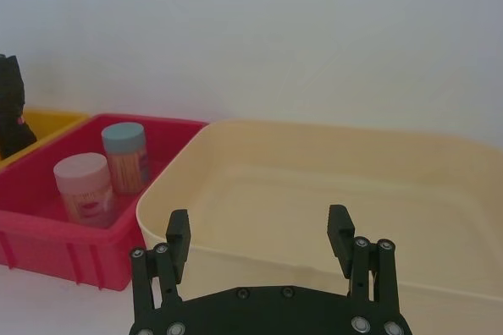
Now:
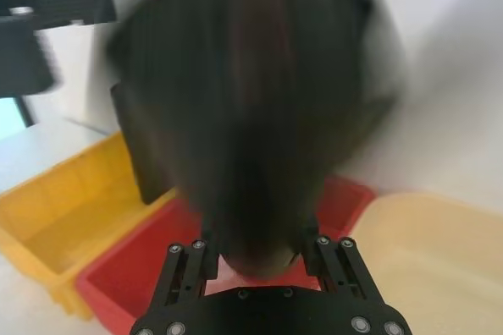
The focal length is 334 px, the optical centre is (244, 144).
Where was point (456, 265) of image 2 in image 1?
[260, 159]
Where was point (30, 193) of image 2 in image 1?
out of view
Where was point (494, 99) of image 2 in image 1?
[252, 35]
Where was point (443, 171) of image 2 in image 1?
[239, 94]
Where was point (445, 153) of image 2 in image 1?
[237, 80]
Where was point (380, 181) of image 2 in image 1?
[203, 115]
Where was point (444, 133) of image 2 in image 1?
[233, 65]
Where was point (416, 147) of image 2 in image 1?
[219, 81]
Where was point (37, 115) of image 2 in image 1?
out of view
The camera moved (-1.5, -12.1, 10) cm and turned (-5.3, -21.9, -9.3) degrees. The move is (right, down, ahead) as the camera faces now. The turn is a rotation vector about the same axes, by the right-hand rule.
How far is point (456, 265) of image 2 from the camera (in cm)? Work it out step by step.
In image 1: (260, 159)
Lens distortion: small
With the camera's turn undone = (260, 159) rotated by (5.3, 21.9, 9.3) degrees = (396, 142)
Disparity in y = 142 - 265 = -123 px
Pixels from centre = 142 - 144 = -2 px
Depth = (focal length × move down - pixels from centre × move ahead) / disparity = (334 × (-12.1) - (-2) × 10) / (-123) = (-4041.4 - (-20)) / (-123) = -4021.4 / (-123) = 32.7 cm
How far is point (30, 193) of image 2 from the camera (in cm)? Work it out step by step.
In image 1: out of view, so can't triangulate
Depth ≈ 37.6 cm
